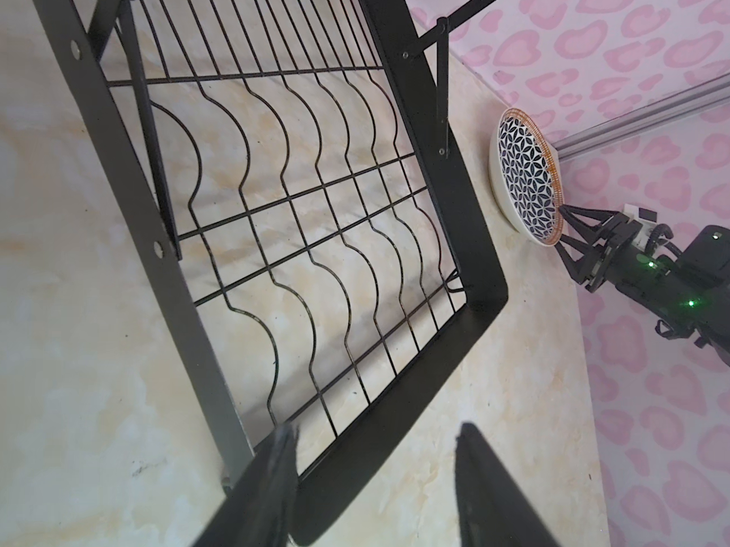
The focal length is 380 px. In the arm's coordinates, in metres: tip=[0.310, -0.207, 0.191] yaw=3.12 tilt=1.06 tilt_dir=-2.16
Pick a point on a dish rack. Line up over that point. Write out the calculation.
Dish rack: pixel (298, 204)
Spot straight below the gripper: (155, 407)
Gap right in the picture ≈ 0.070 m
Gap up in the picture ≈ 0.133 m
Picture right, in the arm's axes = (cos(yaw), sin(yaw)) = (cos(3.12), sin(3.12)) = (-1.000, 0.022)
Picture up, in the arm's axes = (-sin(yaw), cos(yaw)) = (-0.022, -1.000)
Move = gap right * picture right + gap up * picture up = 0.070 * (-1.000, 0.022) + 0.133 * (-0.022, -1.000) = (-0.073, -0.131) m
Target = tip + move = (0.310, -0.207) + (-0.073, -0.131) = (0.237, -0.338) m
Length of the move = sqrt((-0.073)^2 + (-0.131)^2) = 0.150 m
Lined up before moving (within 0.02 m)? 0.150 >= 0.02, so no
